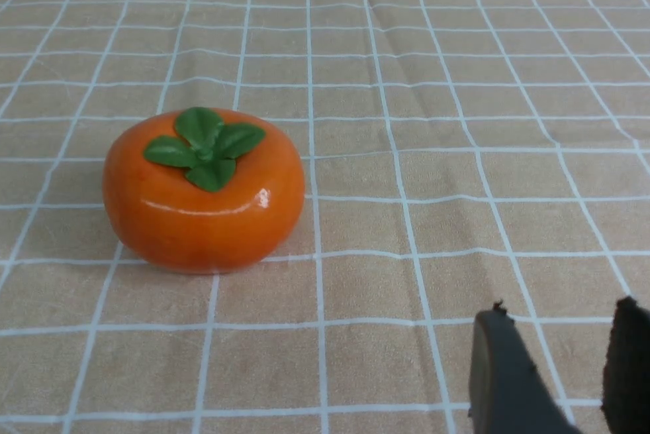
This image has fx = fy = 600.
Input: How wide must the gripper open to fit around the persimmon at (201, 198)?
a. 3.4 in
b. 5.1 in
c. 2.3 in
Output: a
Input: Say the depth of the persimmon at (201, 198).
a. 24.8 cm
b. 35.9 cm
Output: a
